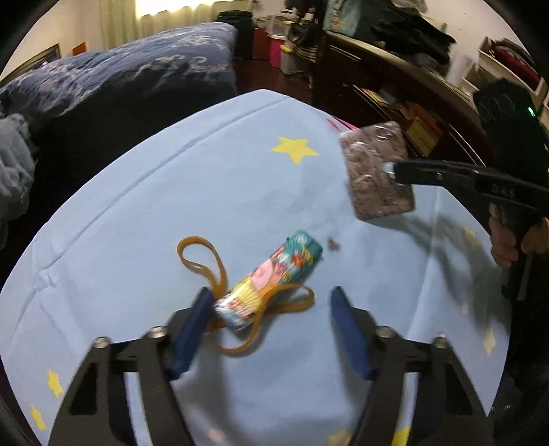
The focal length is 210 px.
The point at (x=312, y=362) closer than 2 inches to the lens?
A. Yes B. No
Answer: B.
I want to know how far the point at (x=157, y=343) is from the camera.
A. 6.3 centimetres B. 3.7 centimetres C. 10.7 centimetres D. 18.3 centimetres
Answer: A.
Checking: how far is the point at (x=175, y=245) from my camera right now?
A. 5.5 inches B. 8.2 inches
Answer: A.
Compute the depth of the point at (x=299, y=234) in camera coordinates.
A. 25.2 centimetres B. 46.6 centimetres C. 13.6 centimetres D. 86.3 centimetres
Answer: C.
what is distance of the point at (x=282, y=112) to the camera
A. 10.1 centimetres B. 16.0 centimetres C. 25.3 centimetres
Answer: C.
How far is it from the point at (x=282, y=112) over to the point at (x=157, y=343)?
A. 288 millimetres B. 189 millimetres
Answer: A.
